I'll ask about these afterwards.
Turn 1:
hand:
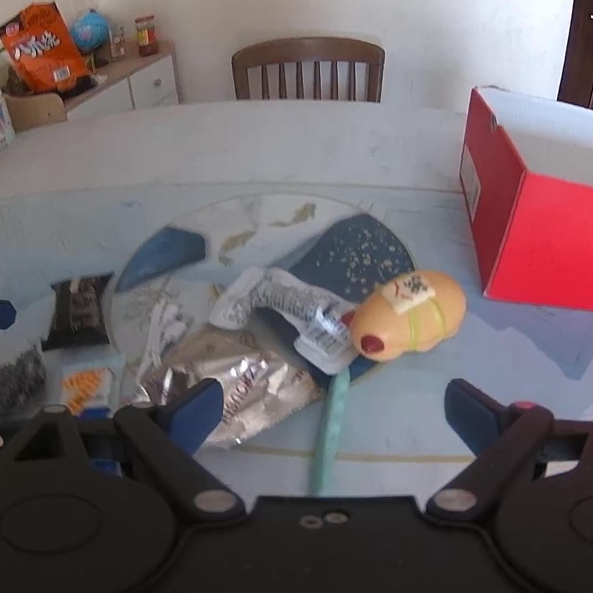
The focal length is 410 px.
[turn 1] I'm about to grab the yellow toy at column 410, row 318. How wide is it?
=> Around 4.7 centimetres
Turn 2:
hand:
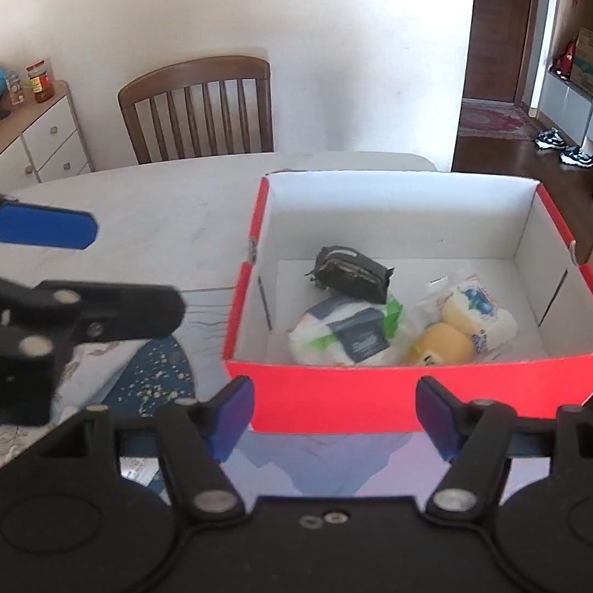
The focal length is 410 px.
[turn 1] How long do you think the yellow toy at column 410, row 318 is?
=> Around 7.4 centimetres
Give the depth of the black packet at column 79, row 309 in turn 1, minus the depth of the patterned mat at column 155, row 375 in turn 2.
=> -9.9 centimetres
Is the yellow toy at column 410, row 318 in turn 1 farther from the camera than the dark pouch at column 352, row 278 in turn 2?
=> No
